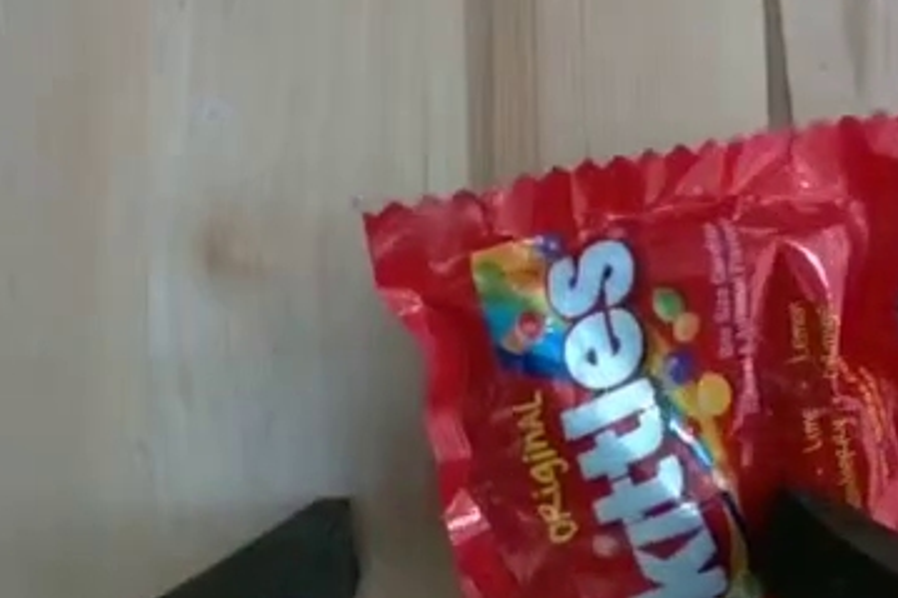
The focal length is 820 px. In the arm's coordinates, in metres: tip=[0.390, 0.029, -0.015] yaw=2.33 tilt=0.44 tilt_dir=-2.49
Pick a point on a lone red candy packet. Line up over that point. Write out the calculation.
Lone red candy packet: pixel (651, 444)
Where the gripper would land: (586, 539)
Error right in the picture ~ 0.005 m
Error up in the picture ~ 0.012 m
Picture right, in the arm's axes = (cos(yaw), sin(yaw)) = (cos(2.33), sin(2.33)) = (-0.688, 0.725)
Picture up, in the arm's axes = (-sin(yaw), cos(yaw)) = (-0.725, -0.688)
Move = error right * picture right + error up * picture up = 0.005 * (-0.688, 0.725) + 0.012 * (-0.725, -0.688) = (-0.012, -0.005) m
Goal = tip + move = (0.390, 0.029) + (-0.012, -0.005) = (0.378, 0.024) m
Length of the move = sqrt((-0.012)**2 + (-0.005)**2) = 0.013 m
Already lined up (within 0.02 m)? 0.013 < 0.02, so yes
